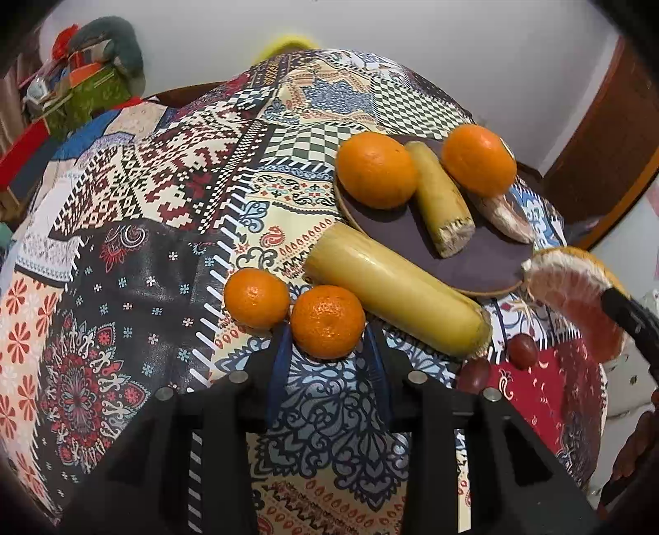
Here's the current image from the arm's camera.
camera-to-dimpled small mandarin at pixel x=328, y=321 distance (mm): 111
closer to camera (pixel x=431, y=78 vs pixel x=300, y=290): pixel x=300, y=290
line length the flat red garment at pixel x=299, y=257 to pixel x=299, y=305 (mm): Not in view
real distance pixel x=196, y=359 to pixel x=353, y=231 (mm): 105
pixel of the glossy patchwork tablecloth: x=136, y=264
